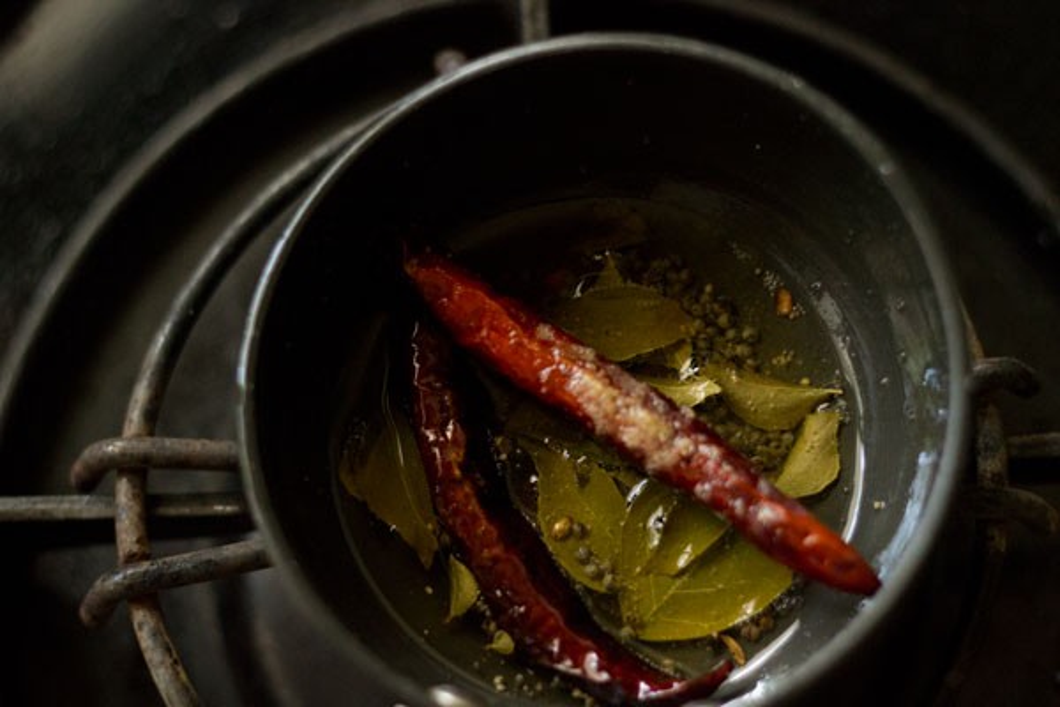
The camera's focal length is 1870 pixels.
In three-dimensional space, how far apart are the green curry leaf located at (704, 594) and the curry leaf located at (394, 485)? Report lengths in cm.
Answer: around 5.1cm
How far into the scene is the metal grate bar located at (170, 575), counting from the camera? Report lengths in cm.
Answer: around 27.1cm
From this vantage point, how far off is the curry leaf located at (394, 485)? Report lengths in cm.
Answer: around 29.2cm
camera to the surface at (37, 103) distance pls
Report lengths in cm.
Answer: around 32.0cm
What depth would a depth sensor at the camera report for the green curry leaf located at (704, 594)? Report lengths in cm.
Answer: around 28.3cm
